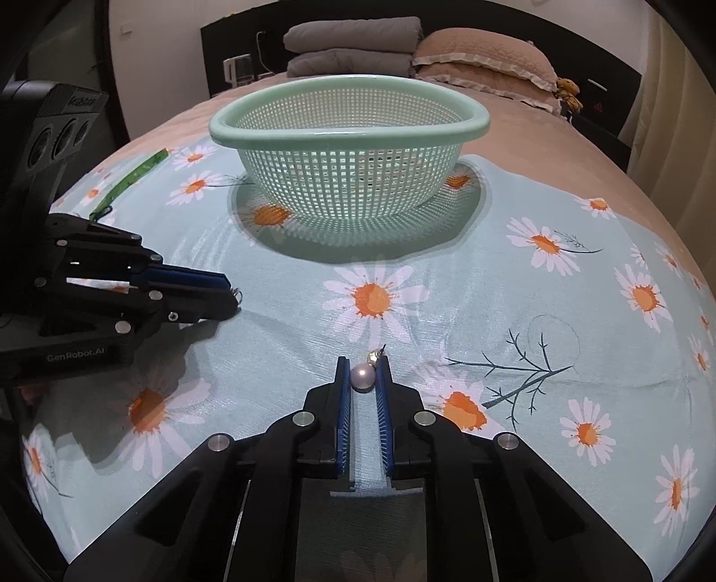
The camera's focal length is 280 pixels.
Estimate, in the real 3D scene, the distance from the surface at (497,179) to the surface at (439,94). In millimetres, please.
Straight line: 97 millimetres.
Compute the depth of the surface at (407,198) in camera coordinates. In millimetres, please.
Its depth is about 169 millimetres.
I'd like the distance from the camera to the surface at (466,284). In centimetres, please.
The depth is 14.5 centimetres.
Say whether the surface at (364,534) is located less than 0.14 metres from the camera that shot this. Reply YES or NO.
YES
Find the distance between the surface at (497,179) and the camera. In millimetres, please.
I'd say 217 millimetres.
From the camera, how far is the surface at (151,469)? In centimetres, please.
It's about 7.8 centimetres away.
